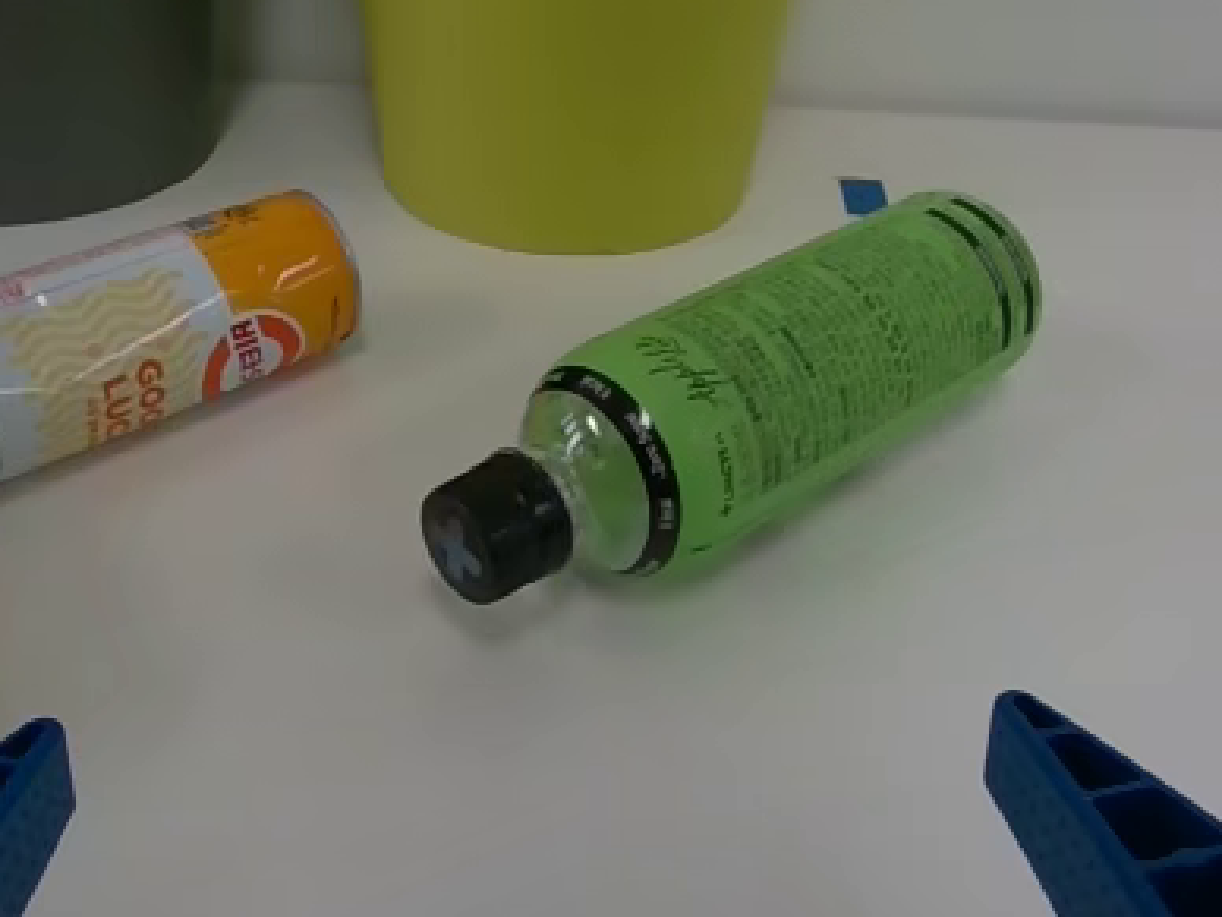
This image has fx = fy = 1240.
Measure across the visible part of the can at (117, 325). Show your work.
Actual size ≈ 5.3 cm
Edges: (91, 250), (152, 422)
Size in pixels = sqrt((152 - 91)^2 + (422 - 250)^2) = 182 px
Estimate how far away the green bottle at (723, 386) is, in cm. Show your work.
Actual size ≈ 6.0 cm
Edges: (685, 301), (782, 516)
Size in pixels = sqrt((782 - 685)^2 + (516 - 301)^2) = 236 px
Depth = focal length * actual size / size in pixels = 1240 * 6.0 / 236 = 31.5 cm
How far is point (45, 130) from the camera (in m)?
0.470
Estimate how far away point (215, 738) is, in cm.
27.9
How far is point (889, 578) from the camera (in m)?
0.330
